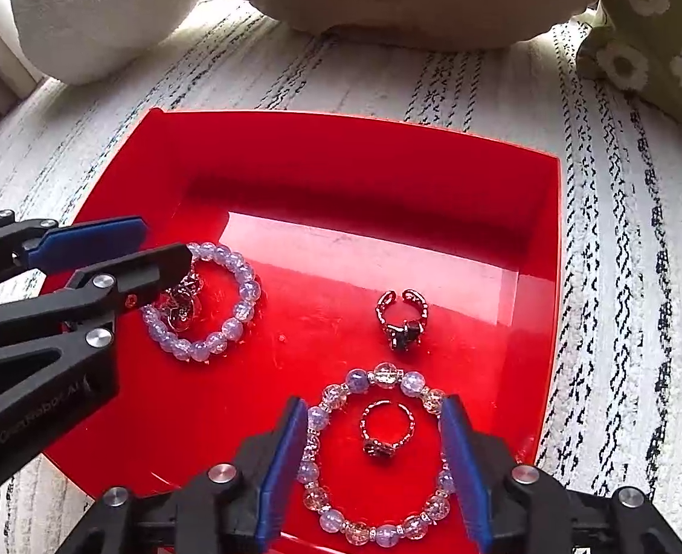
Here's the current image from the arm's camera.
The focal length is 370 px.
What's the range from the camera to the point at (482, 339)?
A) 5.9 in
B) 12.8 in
A
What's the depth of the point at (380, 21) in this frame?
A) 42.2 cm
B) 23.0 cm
B
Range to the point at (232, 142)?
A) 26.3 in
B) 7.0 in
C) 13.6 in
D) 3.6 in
B
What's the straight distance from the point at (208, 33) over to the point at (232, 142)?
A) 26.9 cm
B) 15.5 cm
A
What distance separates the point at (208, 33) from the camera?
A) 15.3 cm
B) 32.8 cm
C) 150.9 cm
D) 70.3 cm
B
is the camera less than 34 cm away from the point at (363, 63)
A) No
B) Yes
B
